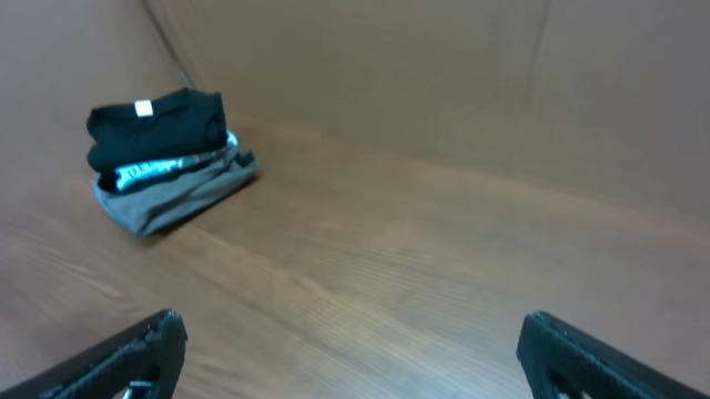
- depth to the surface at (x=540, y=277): 21 inches.
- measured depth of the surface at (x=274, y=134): 36 inches.
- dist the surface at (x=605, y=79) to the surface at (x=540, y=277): 12 inches.
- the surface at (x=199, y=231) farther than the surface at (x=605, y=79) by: 7 inches.
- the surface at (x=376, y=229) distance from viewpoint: 25 inches.
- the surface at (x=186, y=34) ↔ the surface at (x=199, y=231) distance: 22 inches.
